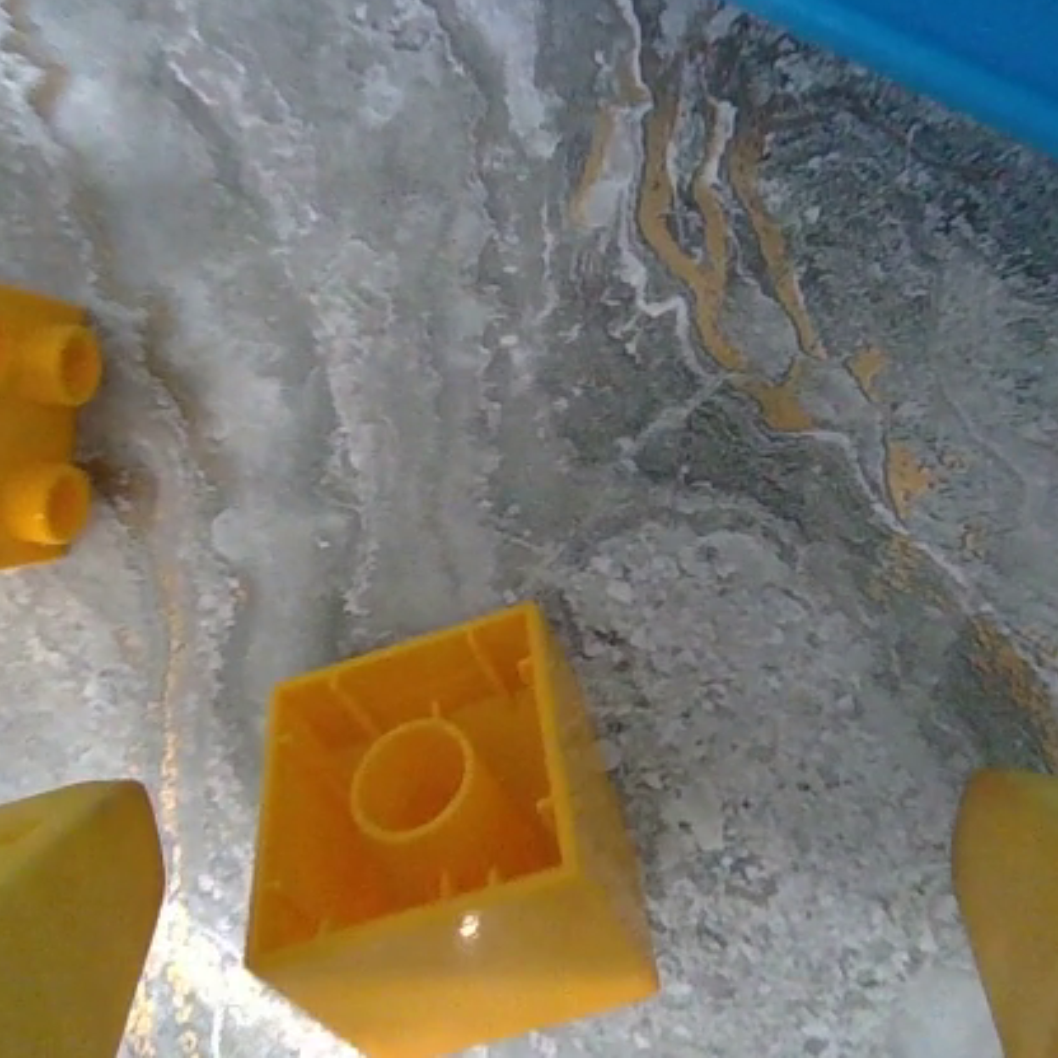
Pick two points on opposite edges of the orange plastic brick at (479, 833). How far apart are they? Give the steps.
True span ~ 3.7 cm
Endpoints: (253, 905), (613, 792)
Span in the image = sqrt((613 - 253)**2 + (905 - 792)**2) = 377 px
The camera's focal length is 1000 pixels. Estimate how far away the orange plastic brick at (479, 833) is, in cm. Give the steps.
Depth = focal length * true span / span in the image = 1000 * 3.7 / 377 = 9.8 cm
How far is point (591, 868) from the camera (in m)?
0.088
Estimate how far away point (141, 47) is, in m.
0.122
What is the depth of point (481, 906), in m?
0.085
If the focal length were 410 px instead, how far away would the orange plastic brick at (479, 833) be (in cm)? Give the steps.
Depth = focal length * true span / span in the image = 410 * 3.7 / 377 = 4.0 cm
